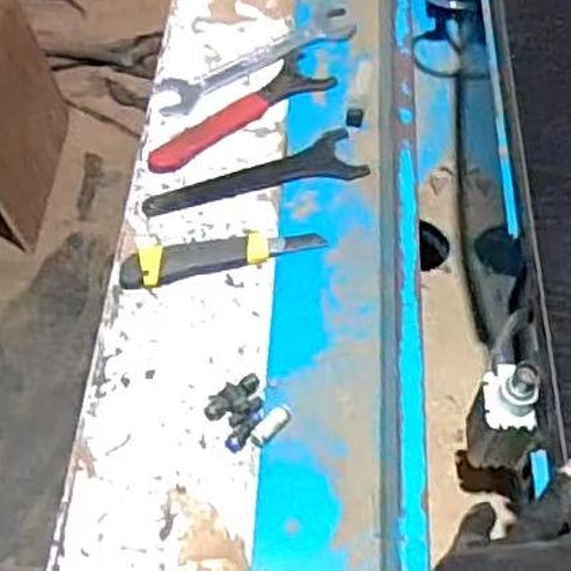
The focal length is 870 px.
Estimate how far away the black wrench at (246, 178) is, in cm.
93.2
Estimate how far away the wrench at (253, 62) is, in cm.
104.1
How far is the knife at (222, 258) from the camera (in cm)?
86.1
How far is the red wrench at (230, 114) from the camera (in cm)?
98.7
